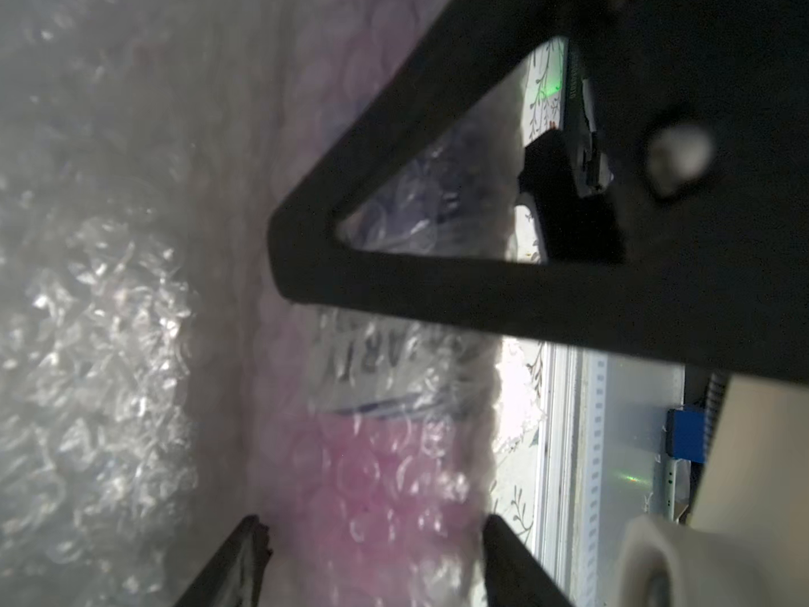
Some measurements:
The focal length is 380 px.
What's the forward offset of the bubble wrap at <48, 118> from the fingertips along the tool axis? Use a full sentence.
Measured along the approach axis, the fingertips are short of the bubble wrap at <48, 118> by 2.6 centimeters.
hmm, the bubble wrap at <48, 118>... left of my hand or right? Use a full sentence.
The lateral correction needed for the bubble wrap at <48, 118> is to the left.
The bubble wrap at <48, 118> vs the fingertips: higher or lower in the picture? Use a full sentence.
In the picture, the bubble wrap at <48, 118> appears higher than the fingertips.
